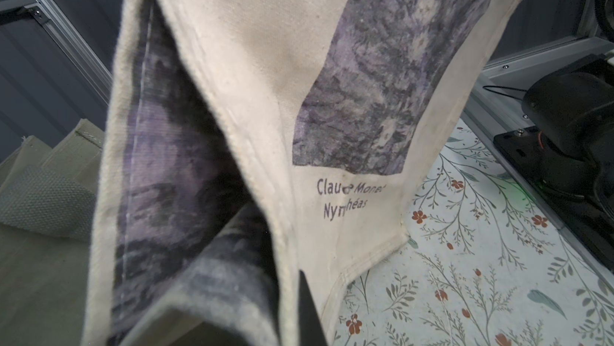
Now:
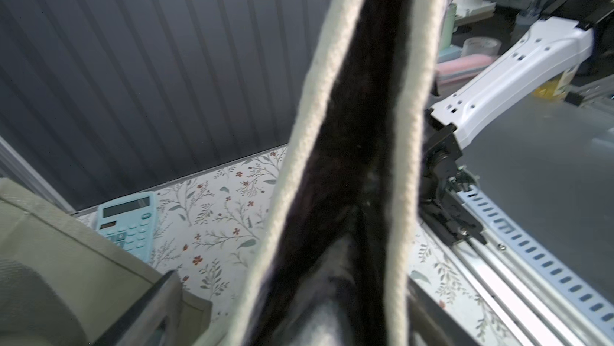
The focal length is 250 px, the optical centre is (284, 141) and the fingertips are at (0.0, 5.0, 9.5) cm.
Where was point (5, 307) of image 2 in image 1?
[77, 221]
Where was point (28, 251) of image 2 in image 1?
[101, 181]
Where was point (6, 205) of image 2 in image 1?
[85, 141]
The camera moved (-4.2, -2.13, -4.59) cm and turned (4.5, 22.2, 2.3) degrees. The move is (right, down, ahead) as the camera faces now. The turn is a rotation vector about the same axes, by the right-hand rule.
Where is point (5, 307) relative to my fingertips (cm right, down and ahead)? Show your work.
In image 1: (77, 221)
Lens distortion: small
With the camera's turn undone = (77, 221) rotated by (-4.5, -22.2, -2.3) degrees = (-195, 321)
Disparity in x = -195 - 5 = -200 px
Pixels from centre = -195 - 284 = -479 px
Depth = (focal length · move right - pixels from centre · move ahead) / disparity = (250 · (-4.2) - (-479) · (-4.59)) / (-200) = (-1050 - 2198.61) / (-200) = -3248.61 / (-200) = 16.2 cm
Right of the camera ≈ -18.1 cm
Down from the camera ≈ 10.1 cm
Offset = (right, down, depth) - fingertips = (-18.1, 10.1, 16.2) - (0.0, 5.0, 9.5) = (-18.1, 5.1, 6.7) cm
Between the fingers? no
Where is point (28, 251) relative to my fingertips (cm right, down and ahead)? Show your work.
In image 1: (101, 181)
Lens distortion: small
With the camera's turn undone = (101, 181) rotated by (-4.5, -22.2, -2.3) degrees = (-127, 244)
Disparity in x = -127 - 28 = -155 px
Pixels from centre = -127 - 284 = -411 px
Depth = (focal length · move right - pixels from centre · move ahead) / disparity = (250 · (-4.2) - (-411) · (-4.59)) / (-155) = (-1050 - 1886.49) / (-155) = -2936.49 / (-155) = 18.9 cm
Right of the camera ≈ -19.4 cm
Down from the camera ≈ 7.8 cm
Offset = (right, down, depth) - fingertips = (-19.4, 7.8, 18.9) - (0.0, 5.0, 9.5) = (-19.4, 2.8, 9.4) cm
Between the fingers? no
